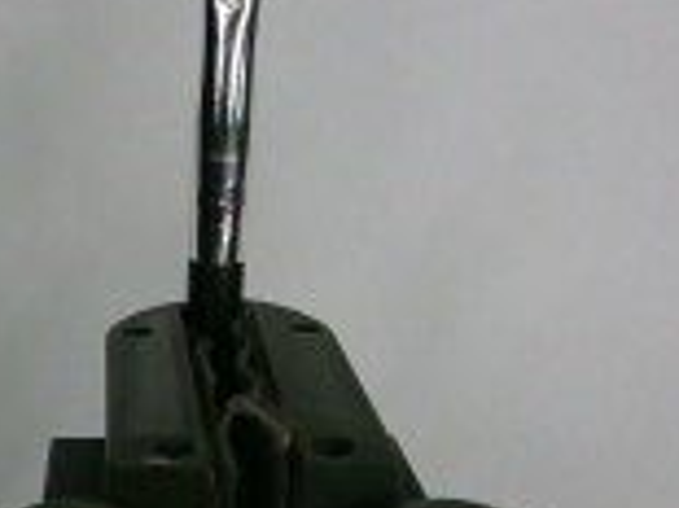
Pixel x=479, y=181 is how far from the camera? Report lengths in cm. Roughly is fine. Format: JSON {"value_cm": 21}
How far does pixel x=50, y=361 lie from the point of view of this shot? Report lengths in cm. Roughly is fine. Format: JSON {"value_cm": 18}
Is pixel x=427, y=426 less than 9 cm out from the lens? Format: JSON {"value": false}
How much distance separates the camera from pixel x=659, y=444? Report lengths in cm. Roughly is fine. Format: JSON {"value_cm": 20}
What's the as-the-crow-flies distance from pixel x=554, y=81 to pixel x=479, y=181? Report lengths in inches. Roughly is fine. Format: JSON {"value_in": 1}
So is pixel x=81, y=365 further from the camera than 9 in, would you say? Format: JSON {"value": false}
